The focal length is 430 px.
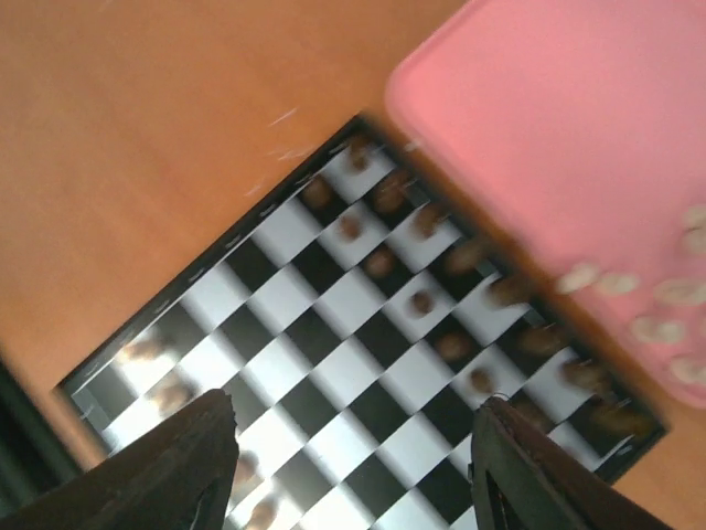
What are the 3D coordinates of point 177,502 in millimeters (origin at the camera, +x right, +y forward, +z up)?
(-28, 67, -37)

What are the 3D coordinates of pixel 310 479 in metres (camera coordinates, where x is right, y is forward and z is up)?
(-0.027, 0.269, -0.135)

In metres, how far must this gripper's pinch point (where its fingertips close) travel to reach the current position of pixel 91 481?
0.05

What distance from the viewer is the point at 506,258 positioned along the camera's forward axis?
280mm

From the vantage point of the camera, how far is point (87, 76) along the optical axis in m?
0.33

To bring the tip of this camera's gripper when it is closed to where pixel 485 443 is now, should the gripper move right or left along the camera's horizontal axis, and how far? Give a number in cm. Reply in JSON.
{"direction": "right", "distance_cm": 2.5}

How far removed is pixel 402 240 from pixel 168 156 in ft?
0.61

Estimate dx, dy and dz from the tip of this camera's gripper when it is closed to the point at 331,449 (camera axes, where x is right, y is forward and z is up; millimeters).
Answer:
(-15, 175, -83)

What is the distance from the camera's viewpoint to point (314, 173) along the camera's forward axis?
0.965 feet

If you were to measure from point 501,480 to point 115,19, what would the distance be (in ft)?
1.34

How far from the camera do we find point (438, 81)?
30.9 centimetres

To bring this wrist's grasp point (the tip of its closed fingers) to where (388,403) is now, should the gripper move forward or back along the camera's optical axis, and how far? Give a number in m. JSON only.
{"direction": "forward", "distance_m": 0.176}

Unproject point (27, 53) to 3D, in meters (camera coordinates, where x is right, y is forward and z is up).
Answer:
(-0.258, 0.338, 0.166)

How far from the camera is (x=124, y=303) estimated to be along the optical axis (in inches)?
12.14

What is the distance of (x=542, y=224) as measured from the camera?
292 millimetres

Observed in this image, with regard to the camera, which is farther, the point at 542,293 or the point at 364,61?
the point at 364,61

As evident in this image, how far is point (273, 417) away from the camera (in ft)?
0.90

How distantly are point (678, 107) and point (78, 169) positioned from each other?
43.4cm

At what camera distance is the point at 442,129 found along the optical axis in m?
0.30

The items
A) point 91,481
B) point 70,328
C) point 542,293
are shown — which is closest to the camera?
point 91,481

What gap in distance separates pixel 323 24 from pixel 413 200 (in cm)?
15.6

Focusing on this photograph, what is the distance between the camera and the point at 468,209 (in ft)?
0.97

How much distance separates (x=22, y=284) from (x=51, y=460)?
0.13m

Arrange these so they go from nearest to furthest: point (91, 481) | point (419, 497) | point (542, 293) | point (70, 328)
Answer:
point (91, 481) → point (419, 497) → point (542, 293) → point (70, 328)

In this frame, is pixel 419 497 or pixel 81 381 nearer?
pixel 419 497

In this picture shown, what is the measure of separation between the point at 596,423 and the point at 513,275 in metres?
0.10

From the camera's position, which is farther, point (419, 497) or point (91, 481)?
point (419, 497)
